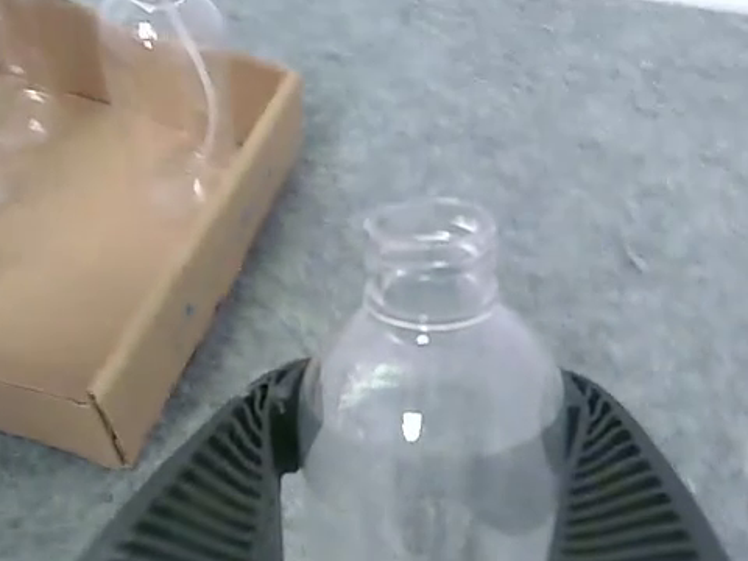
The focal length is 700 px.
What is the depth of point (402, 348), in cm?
11.4
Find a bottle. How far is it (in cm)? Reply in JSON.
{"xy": [432, 426], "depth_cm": 11.1}
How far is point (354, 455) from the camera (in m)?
0.112
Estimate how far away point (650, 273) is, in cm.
32.4
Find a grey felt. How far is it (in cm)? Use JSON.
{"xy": [698, 179], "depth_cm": 36.8}
